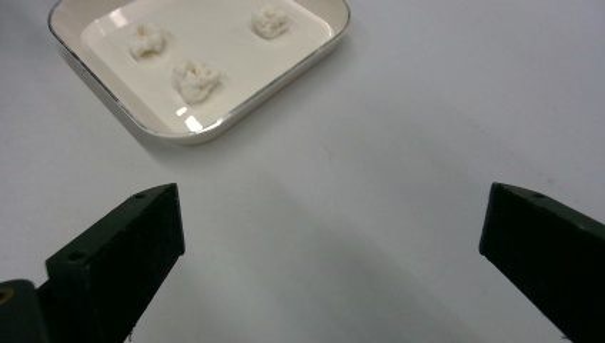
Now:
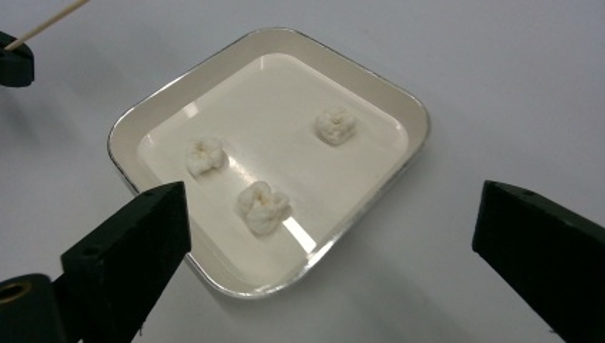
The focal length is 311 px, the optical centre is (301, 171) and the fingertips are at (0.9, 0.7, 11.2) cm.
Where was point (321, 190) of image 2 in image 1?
[251, 72]
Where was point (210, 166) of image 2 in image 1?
[150, 47]
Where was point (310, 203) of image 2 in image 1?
[239, 81]
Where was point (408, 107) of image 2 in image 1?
[335, 7]
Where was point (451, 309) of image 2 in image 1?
[349, 160]
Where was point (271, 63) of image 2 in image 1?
out of view
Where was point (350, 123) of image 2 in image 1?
[281, 17]
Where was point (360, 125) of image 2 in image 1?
[292, 23]
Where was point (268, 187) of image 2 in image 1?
[201, 62]
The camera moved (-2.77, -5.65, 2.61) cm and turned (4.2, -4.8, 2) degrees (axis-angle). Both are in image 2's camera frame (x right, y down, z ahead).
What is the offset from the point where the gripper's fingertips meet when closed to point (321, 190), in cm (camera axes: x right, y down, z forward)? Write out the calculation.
Same point in image 1: (251, 72)
Lens distortion: small
Without the rotation = (251, 72) rotated by (-4.2, 4.8, -2) degrees = (275, 99)
Parallax in y = 99 - 190 = -91 px
Pixels from centre = 99 - 171 = -72 px
Depth = (focal length * move down - pixels from centre * move ahead) / parallax = (311 * (-5.65) - (-72) * 2.61) / (-91) = (-1757.15 - (-187.92)) / (-91) = -1569.23 / (-91) = 17.2 cm
Right of the camera = (x - centre x) * depth / focal length = (321 - 301) * 17.2 / 311 = 1.1 cm
Down from the camera = (y - centre y) * depth / focal length = (190 - 171) * 17.2 / 311 = 1.1 cm
From the fingertips = (right, down, depth) - fingertips = (1.1, 1.1, 17.2) - (0.9, 0.7, 11.2) = (0.2, 0.4, 6.0) cm
Between the fingers? no
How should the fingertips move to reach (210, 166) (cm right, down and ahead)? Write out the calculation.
Same point in image 1: (150, 47)
Lens distortion: small
Without the rotation = (150, 47) rotated by (-4.2, 4.8, -2) degrees = (181, 81)
Parallax in y = 81 - 166 = -85 px
Pixels from centre = 81 - 171 = -90 px
Depth = (focal length * move down - pixels from centre * move ahead) / parallax = (311 * (-5.65) - (-90) * 2.61) / (-85) = (-1757.15 - (-234.9)) / (-85) = -1522.25 / (-85) = 17.9 cm
Right of the camera = (x - centre x) * depth / focal length = (210 - 301) * 17.9 / 311 = -5.2 cm
Down from the camera = (y - centre y) * depth / focal length = (166 - 171) * 17.9 / 311 = -0.3 cm
From the fingertips = (right, down, depth) - fingertips = (-5.2, -0.3, 17.9) - (0.9, 0.7, 11.2) = (-6.1, -1.0, 6.7) cm
Between the fingers? no
